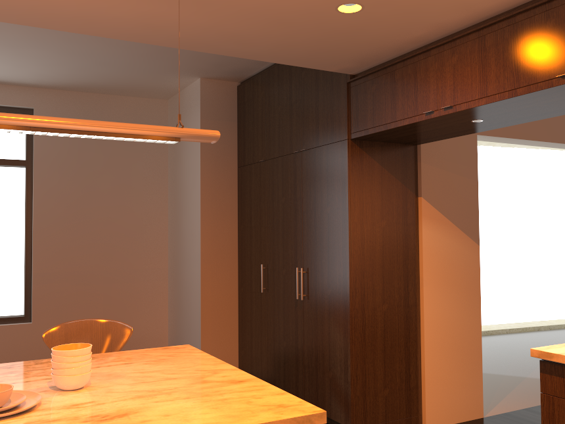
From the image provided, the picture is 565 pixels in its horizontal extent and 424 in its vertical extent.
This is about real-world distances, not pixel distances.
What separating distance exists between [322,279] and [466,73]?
190 centimetres

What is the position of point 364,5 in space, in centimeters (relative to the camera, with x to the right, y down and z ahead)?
(41, -102, 288)

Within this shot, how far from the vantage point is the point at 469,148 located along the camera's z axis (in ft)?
15.3

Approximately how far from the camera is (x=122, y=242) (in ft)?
20.8

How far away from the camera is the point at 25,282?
597 centimetres

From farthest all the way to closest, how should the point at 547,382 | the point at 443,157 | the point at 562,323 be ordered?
the point at 562,323, the point at 443,157, the point at 547,382

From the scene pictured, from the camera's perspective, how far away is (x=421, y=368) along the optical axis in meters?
4.38

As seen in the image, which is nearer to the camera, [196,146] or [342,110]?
[342,110]

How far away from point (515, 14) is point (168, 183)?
446cm

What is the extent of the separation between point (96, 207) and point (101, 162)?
1.59 ft

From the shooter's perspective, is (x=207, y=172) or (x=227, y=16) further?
(x=207, y=172)

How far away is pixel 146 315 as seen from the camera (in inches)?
253

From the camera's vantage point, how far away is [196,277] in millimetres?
5730

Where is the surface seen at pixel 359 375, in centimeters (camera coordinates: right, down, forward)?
(54, 115, 411)

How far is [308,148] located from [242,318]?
198 centimetres

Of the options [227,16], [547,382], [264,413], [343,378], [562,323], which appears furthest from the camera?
[562,323]

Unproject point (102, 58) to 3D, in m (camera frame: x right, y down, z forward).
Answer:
(-1.56, -1.33, 5.04)

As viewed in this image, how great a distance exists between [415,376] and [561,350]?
1.78 metres

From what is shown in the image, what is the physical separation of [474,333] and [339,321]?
119cm

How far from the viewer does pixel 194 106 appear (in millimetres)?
5836

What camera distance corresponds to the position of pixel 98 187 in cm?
625

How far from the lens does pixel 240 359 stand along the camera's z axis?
5730 millimetres
